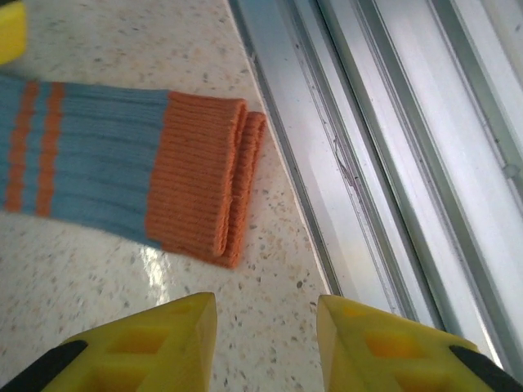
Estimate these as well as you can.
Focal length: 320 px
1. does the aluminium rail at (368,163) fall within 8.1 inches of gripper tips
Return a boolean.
true
